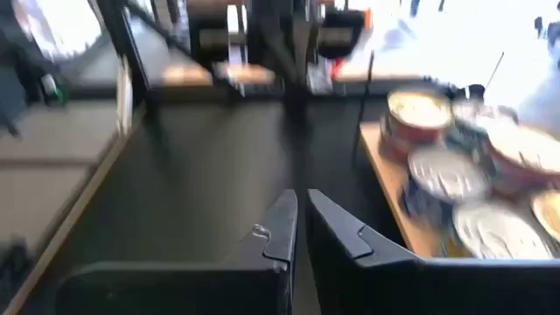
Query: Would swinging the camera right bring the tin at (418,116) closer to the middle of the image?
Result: yes
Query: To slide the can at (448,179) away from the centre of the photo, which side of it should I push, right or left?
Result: left
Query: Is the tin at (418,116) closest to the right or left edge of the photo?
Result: right
